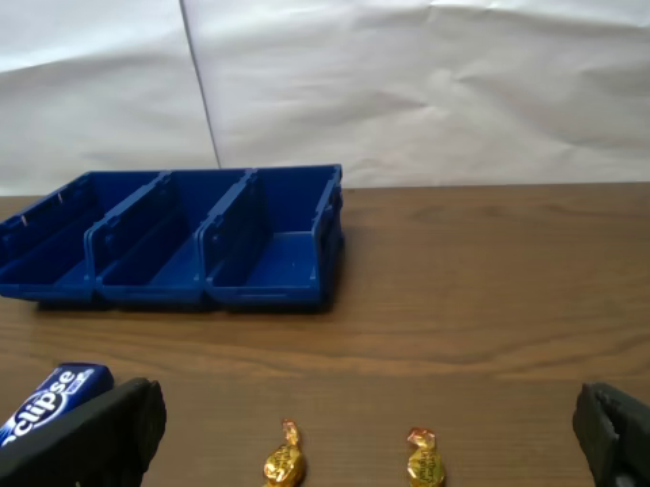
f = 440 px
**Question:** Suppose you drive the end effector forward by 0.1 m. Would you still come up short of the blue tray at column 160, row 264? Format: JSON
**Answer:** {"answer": true}

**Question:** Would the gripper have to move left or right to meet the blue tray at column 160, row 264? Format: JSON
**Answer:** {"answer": "left"}

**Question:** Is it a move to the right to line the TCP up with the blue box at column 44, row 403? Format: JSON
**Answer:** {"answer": false}

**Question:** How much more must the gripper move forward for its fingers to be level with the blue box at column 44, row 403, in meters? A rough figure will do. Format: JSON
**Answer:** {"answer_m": 0.13}

